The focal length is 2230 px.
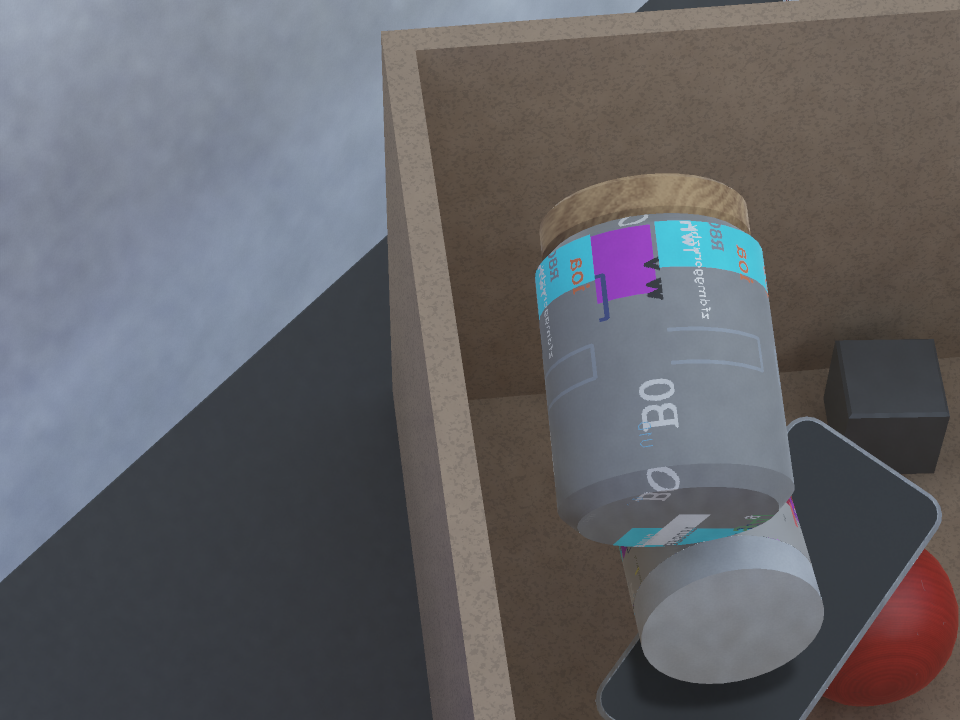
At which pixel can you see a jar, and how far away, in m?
(660, 363), 0.728 m

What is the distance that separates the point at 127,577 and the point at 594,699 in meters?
0.208

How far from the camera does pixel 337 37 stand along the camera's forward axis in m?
1.116

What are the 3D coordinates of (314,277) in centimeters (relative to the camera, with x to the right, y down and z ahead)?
(-9.1, -4.5, 122.2)

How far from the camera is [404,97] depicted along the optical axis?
0.832m

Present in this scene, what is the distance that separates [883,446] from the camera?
3.201ft

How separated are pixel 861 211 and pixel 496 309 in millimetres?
162

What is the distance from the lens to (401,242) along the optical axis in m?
0.839

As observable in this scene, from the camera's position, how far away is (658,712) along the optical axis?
0.849m

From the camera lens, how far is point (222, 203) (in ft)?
3.629

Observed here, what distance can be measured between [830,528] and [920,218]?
0.540 ft

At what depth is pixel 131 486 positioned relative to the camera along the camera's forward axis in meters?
0.989

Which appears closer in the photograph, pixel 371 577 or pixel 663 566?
pixel 663 566

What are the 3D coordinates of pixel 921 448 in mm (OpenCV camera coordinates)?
(193, 39, 978)

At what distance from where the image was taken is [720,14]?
863 mm

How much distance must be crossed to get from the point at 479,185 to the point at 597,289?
17.7cm

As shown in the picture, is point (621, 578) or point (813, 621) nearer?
point (813, 621)

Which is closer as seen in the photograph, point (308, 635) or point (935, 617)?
point (935, 617)
